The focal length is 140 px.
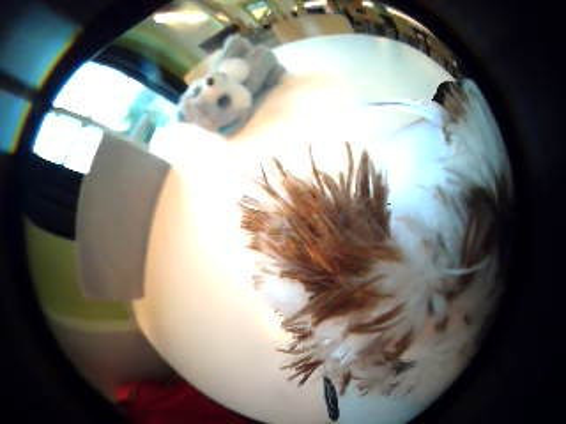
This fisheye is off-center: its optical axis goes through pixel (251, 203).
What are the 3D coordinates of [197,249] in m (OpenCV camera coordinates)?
(-0.064, 0.056, 0.150)

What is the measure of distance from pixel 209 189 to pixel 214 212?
1.30 inches

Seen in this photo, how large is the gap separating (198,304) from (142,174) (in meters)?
0.237

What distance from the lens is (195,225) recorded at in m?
0.162

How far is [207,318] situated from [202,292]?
0.032 metres

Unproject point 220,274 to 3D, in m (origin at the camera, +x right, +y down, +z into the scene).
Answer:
(-0.031, 0.071, 0.124)

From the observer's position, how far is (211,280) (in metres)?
0.128

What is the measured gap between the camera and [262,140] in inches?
5.49

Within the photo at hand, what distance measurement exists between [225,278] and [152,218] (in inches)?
8.42

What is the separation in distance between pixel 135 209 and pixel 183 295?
0.583 feet

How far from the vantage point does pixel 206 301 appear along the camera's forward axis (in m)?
0.125

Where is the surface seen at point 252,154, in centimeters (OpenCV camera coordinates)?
(0.1, -5.2, 14.2)

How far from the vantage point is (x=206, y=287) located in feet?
0.428

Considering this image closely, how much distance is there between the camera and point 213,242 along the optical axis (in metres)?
0.139

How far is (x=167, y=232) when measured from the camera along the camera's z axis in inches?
7.74

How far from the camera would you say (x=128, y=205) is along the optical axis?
19.6cm

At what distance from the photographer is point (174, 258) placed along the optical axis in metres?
0.172
